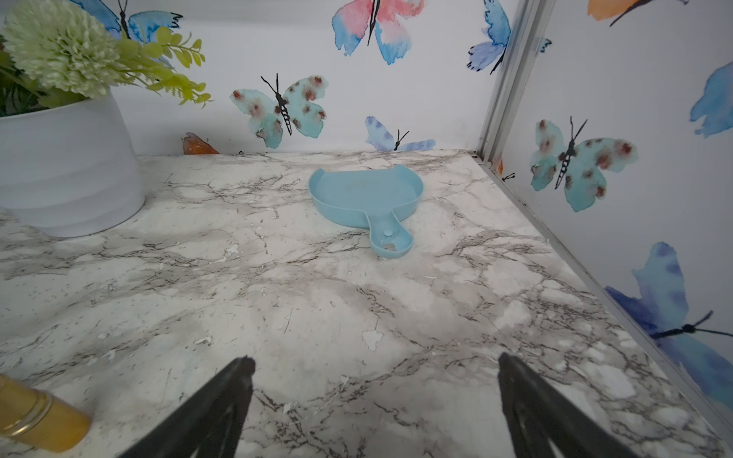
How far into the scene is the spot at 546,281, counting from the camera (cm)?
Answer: 25.0 centimeters.
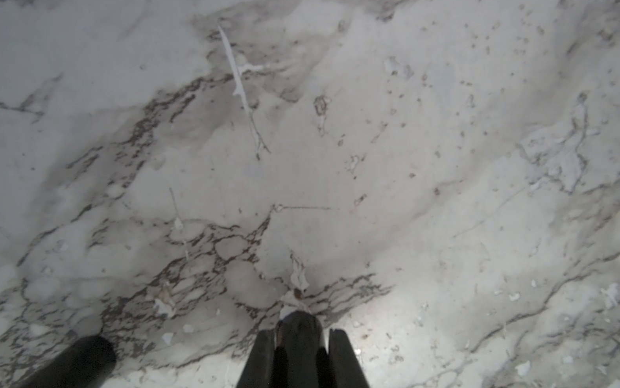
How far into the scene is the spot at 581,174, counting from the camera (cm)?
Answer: 11.7 centimeters.
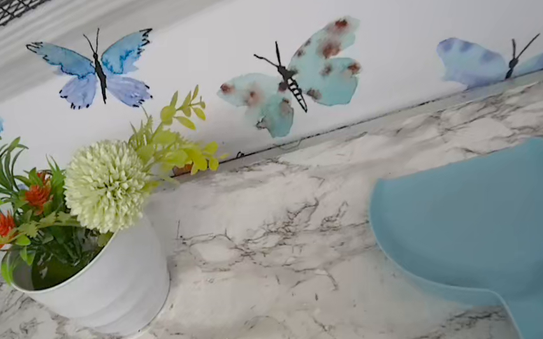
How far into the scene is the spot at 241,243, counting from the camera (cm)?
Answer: 42.1 centimeters.
